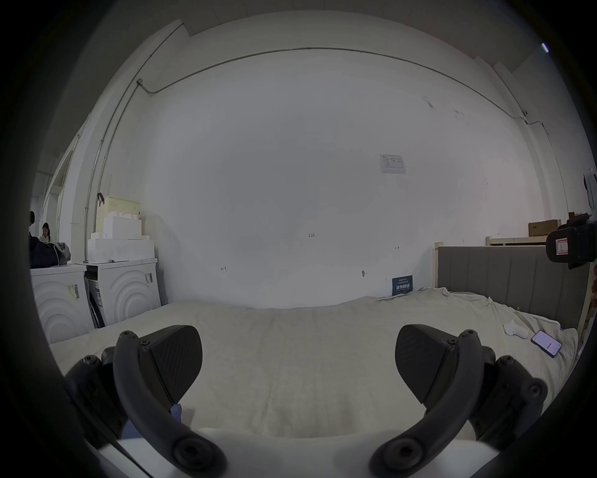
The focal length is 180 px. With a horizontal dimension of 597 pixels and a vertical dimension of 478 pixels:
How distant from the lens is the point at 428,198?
1.13 metres

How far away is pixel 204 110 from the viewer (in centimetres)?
125.6

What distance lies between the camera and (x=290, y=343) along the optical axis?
2.032 feet

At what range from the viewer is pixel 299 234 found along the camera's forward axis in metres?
1.17

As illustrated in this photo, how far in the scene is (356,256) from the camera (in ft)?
3.75

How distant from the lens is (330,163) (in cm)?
117.6

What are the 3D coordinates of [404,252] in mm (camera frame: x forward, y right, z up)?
(1126, 764, -94)

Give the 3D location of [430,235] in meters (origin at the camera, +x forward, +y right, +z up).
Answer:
(1.116, 1.011, 0.029)

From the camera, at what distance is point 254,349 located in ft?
1.85

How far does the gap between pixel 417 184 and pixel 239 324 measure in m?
1.54

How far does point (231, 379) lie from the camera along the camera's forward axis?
15.32 inches

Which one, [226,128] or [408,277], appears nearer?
[408,277]

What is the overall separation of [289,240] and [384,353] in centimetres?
86.9

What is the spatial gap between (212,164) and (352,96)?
4.432ft

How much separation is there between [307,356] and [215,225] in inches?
41.91

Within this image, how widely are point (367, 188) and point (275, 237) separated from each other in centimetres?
73.1

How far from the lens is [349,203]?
45.68 inches

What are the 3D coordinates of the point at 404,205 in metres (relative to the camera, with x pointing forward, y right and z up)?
(1.138, 0.778, 0.253)

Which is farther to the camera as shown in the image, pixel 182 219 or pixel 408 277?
pixel 182 219

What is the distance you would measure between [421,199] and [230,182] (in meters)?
1.47
